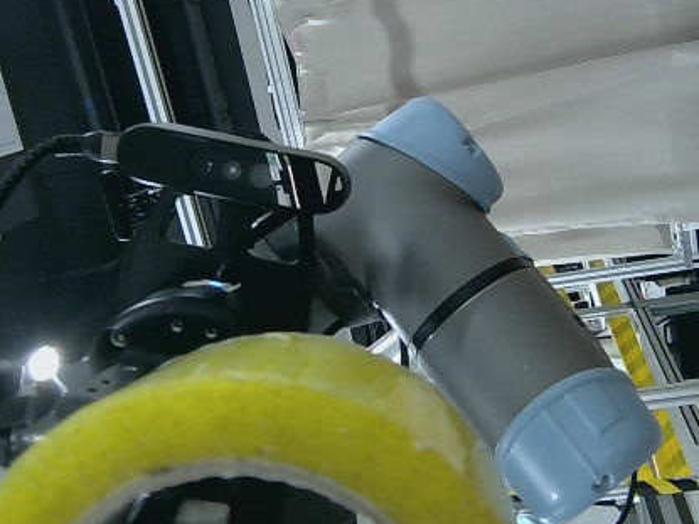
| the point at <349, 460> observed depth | 12.1 cm |
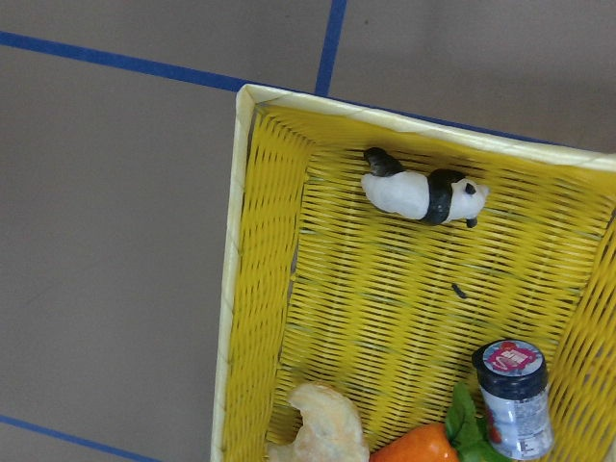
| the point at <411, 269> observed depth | 34.6 cm |
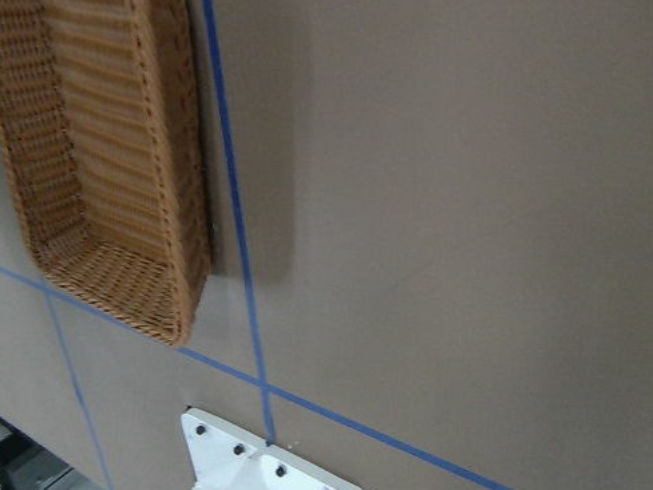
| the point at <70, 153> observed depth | 63.3 cm |
